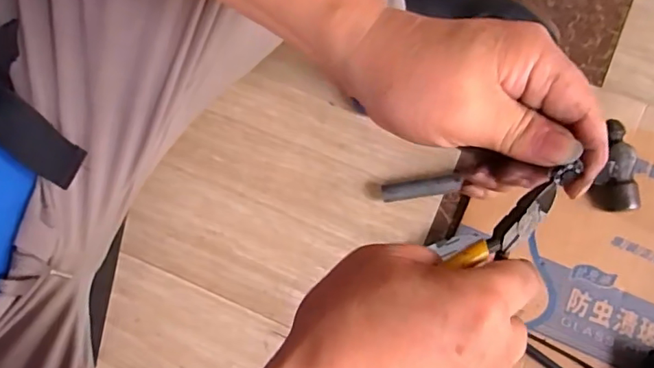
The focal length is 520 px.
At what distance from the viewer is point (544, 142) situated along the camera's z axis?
23.3cm

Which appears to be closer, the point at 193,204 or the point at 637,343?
the point at 637,343

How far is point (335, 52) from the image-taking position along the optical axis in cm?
26.0

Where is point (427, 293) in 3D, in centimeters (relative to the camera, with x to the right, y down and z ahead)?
(3.9, 4.3, 19.8)

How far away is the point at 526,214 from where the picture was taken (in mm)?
234

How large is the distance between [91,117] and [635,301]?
0.65 m

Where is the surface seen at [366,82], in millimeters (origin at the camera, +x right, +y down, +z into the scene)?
(19, -48, 252)

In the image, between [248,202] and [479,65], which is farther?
[248,202]

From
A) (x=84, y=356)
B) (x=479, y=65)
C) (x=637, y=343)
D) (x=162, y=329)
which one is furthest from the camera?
(x=162, y=329)

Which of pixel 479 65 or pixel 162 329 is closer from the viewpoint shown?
pixel 479 65

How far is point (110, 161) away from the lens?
41.4cm

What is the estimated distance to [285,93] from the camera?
0.81 meters

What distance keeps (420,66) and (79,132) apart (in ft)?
0.93

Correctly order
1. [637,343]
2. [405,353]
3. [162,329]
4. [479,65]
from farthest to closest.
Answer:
[162,329]
[637,343]
[479,65]
[405,353]

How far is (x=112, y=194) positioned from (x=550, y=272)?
537mm

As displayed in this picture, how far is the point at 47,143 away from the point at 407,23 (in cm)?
25.0

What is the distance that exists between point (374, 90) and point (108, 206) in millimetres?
273

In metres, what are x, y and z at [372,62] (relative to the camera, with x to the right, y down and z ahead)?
(0.022, -0.056, 0.245)

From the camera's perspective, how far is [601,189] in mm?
668

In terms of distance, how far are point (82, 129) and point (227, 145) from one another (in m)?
0.39

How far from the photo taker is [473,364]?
19.2 cm

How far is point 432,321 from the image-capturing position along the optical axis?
192 millimetres

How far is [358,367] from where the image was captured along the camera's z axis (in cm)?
19.0
